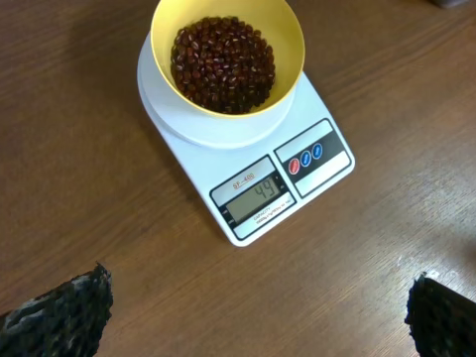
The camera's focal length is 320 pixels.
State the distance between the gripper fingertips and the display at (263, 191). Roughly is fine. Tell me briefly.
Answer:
About 0.21 metres straight-line.
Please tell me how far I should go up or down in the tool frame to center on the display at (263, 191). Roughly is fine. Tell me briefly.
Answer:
Go 0.07 metres down.
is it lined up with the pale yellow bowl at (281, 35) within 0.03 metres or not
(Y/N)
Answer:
N
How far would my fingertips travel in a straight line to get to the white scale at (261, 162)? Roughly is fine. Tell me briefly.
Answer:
About 0.22 metres straight-line.
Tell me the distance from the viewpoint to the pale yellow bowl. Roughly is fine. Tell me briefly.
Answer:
Roughly 0.28 metres from the viewpoint.
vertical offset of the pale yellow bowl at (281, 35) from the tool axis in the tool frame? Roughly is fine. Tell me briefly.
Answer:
The gripper should go 0.06 metres up.
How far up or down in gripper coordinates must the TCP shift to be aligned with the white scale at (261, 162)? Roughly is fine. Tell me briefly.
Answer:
It's 0.05 metres down in the gripper's frame.
